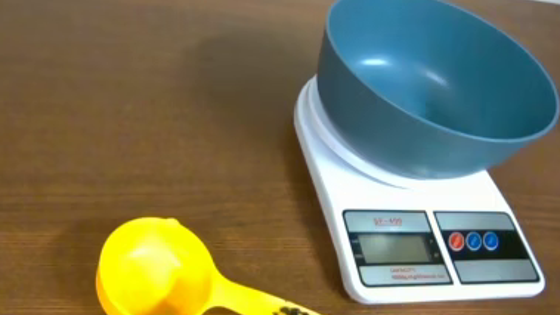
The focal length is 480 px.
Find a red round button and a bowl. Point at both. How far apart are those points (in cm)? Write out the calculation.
Red round button: at (457, 241), depth ≈ 33.7 cm
Bowl: at (438, 93), depth ≈ 40.5 cm
Difference in the image plane ≈ 11.8 cm
Depth difference = 40.5 − 33.7 = 6.8 cm
Total distance = √(difference in the image plane² + depth difference²) = √(11.8² + 6.8²) = 13.6 cm
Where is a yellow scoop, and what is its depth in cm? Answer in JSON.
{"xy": [161, 283], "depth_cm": 28.3}
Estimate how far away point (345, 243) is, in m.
0.32
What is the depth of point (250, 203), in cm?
34.5
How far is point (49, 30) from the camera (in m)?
0.43
